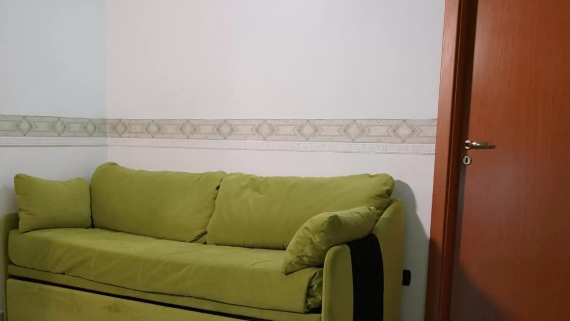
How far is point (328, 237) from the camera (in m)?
2.748
